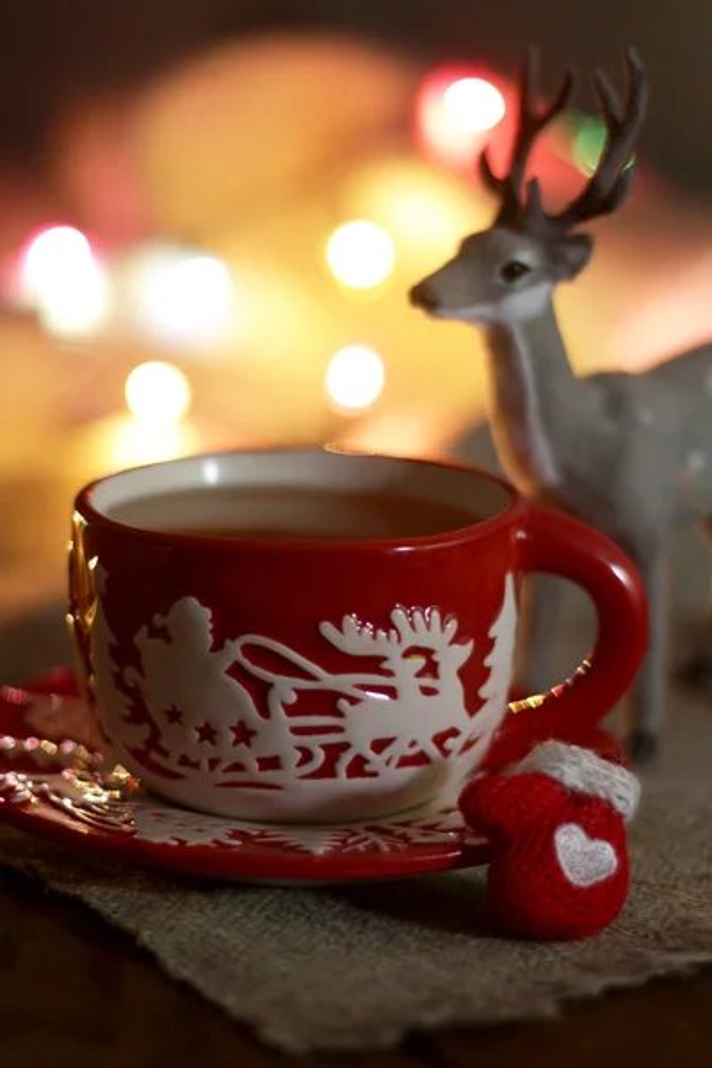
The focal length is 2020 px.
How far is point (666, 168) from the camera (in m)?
0.73
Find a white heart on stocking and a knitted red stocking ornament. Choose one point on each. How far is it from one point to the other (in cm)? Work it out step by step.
White heart on stocking: at (584, 857), depth ≈ 43.3 cm
Knitted red stocking ornament: at (556, 841), depth ≈ 43.2 cm
Difference in the image plane ≈ 0.7 cm
Depth difference = 43.3 − 43.2 = 0.1 cm
Straight-line distance = √(difference in the image plane² + depth difference²) = √(0.7² + 0.1²) = 0.7 cm
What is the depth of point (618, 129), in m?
0.57
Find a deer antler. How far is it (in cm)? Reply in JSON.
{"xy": [606, 169], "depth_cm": 57.2}
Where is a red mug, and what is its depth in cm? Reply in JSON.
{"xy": [326, 632], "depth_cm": 44.4}
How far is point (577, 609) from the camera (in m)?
0.72
